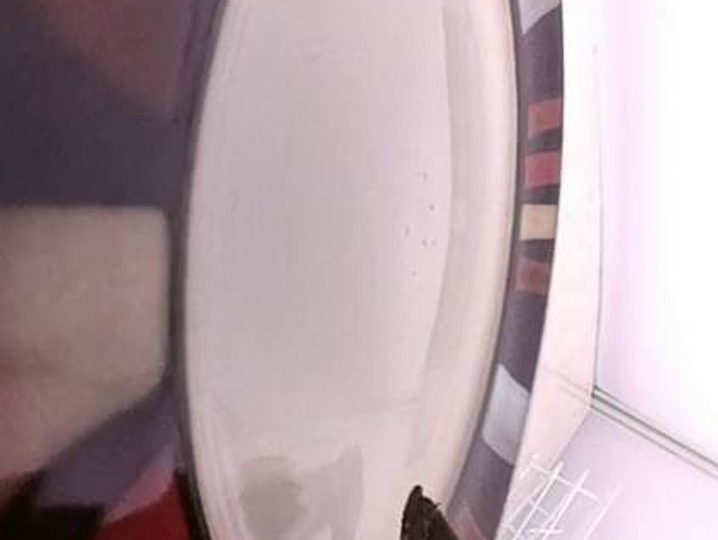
### Tell me which of the spot at pixel <605, 253> and the spot at pixel <706, 474> is more distant from the lens. Answer in a sentence.
The spot at pixel <706, 474> is farther.

### i need the depth for the spot at pixel <593, 294>
Give it in millimeters. Tell me briefly.
Around 558 mm.

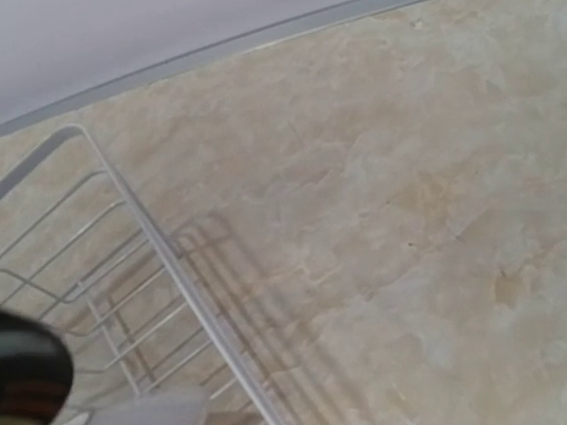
### Tell me which of the spot at pixel <328, 27> and the spot at pixel <518, 220> is more distant from the lens. Answer in a sentence.
The spot at pixel <328, 27> is farther.

### i need the depth for the spot at pixel <1, 244>
Give it in millimeters. Tell me briefly.
Around 494 mm.

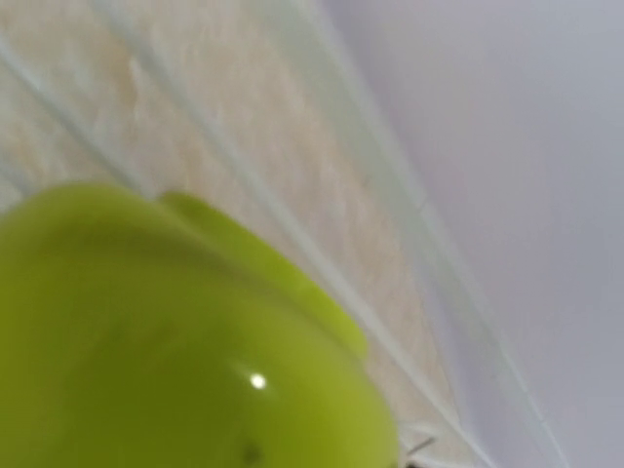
### Tell me which of the spot at pixel <133, 362> and the spot at pixel <462, 106> is more distant from the lens. Answer in a sentence.
The spot at pixel <462, 106> is farther.

### i need the depth for the spot at pixel <479, 292>
Give it in millimeters. Tell me briefly.
Around 437 mm.

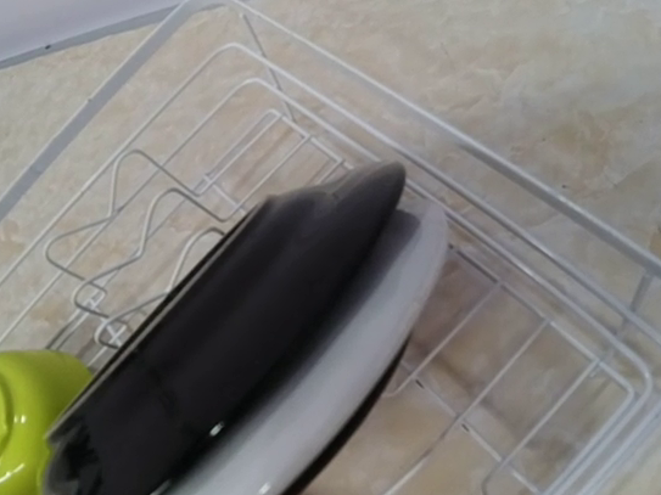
### Tell me which of the spot at pixel <66, 280> and the spot at pixel <545, 303> is more distant from the lens. Answer in a sentence.
The spot at pixel <66, 280> is farther.

### i need the depth for the spot at pixel <84, 460>
Give it in millimeters. Tell me briefly.
Around 166 mm.

